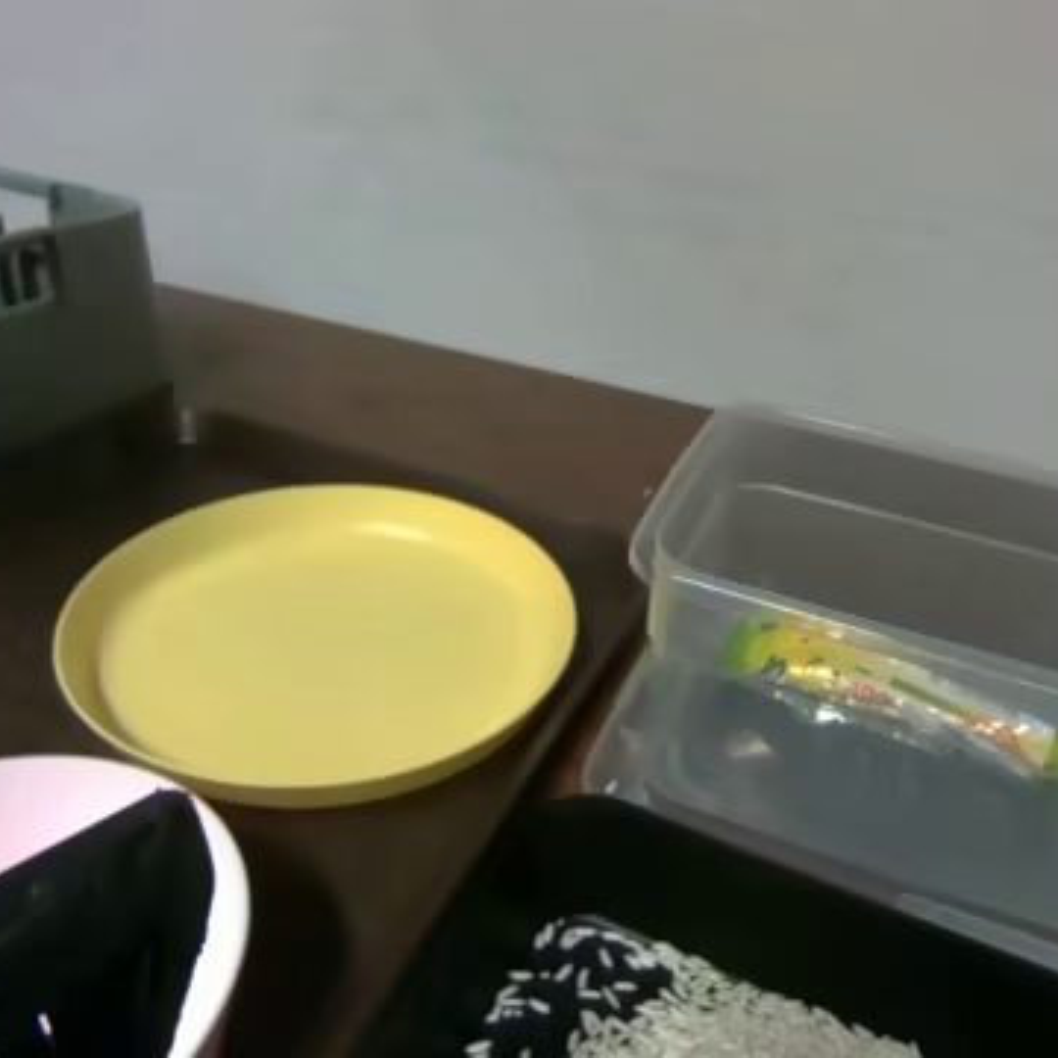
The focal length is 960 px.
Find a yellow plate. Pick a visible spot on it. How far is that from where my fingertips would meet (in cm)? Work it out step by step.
Where the fingertips would meet: at (656, 875), depth: about 9.5 cm
Yellow plate: at (318, 636), depth: about 37.5 cm
Ahead = object depth - fingertip depth = 37.5 - 9.5 = 28.0 cm
Right of the fingertips: about -13.3 cm
Down from the fingertips: about 0.9 cm
Total distance = sqrt(ahead^2 + right^2 + down^2) = sqrt(28.0^2 + (-13.3)^2 + 0.9^2) = 31.0 cm
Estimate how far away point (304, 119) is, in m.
0.623
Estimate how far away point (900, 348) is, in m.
0.585
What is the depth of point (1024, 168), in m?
0.521
